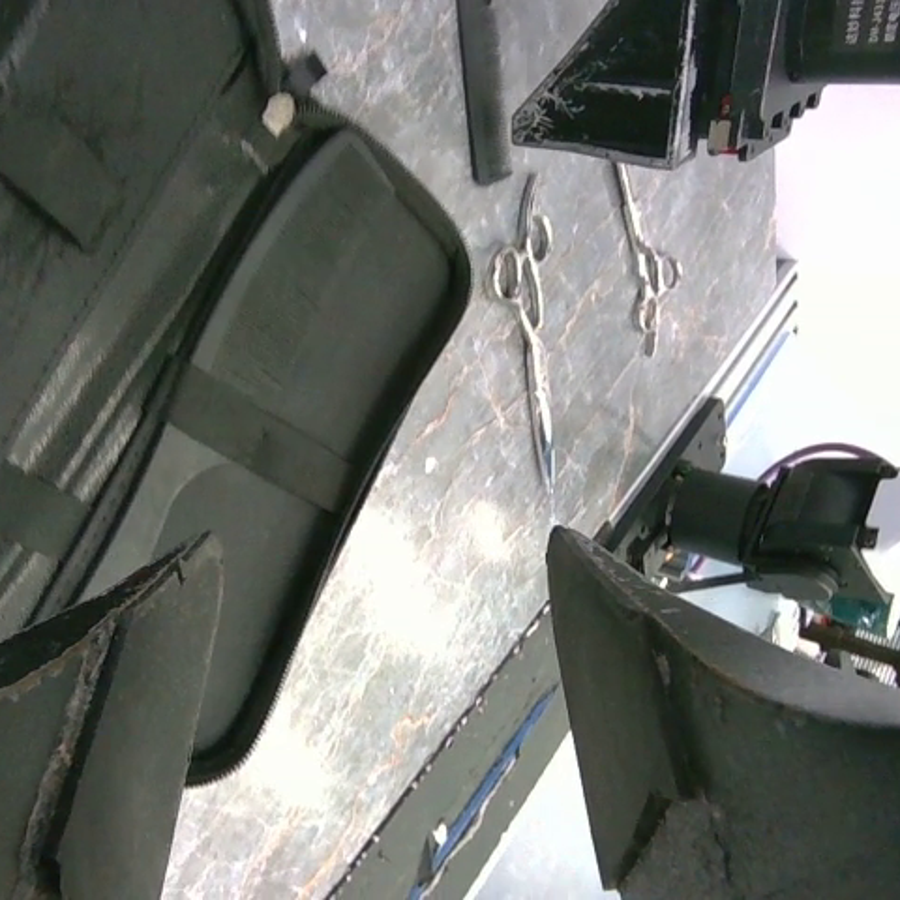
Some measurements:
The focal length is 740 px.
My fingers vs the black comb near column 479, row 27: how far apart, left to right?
39 millimetres right.
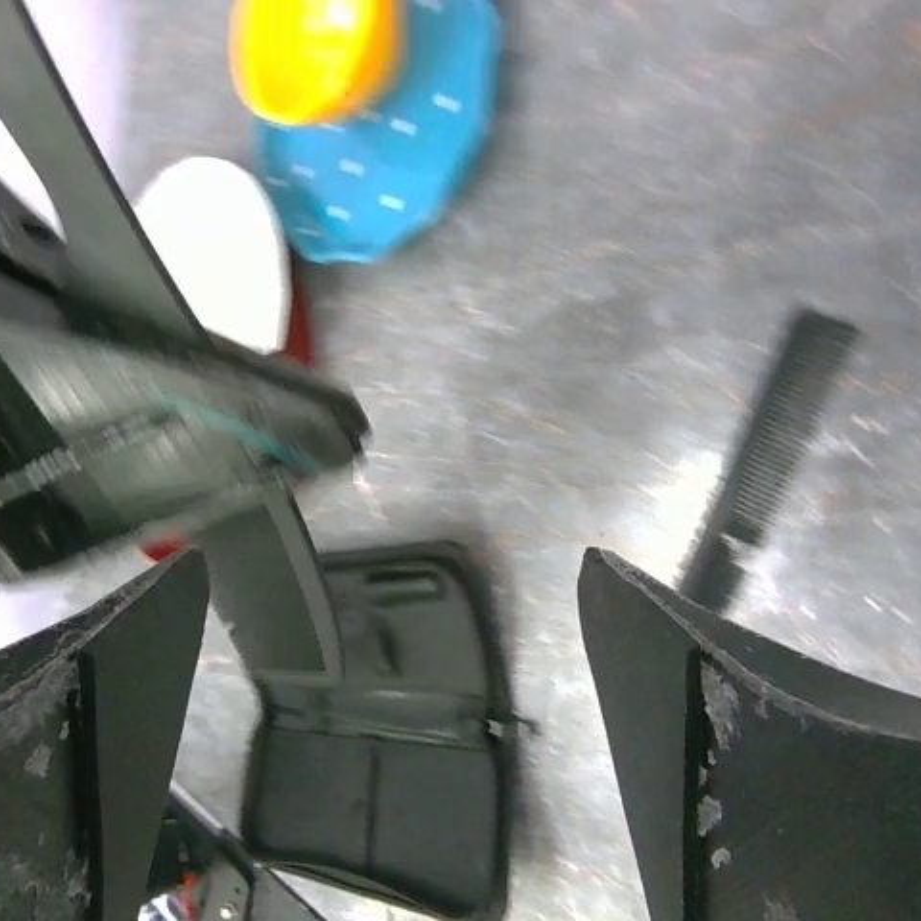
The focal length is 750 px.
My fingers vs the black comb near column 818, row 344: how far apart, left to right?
180 millimetres right.
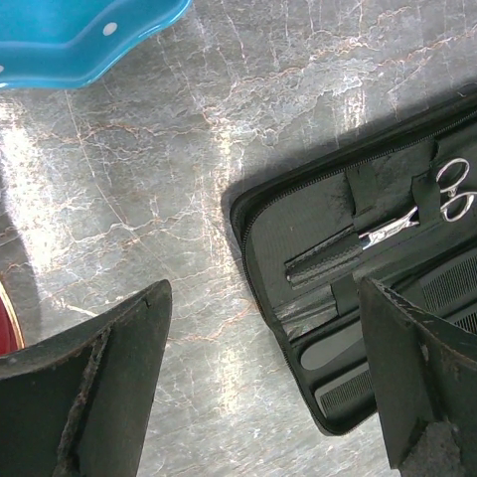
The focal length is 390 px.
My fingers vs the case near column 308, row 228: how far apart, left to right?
27 millimetres right.
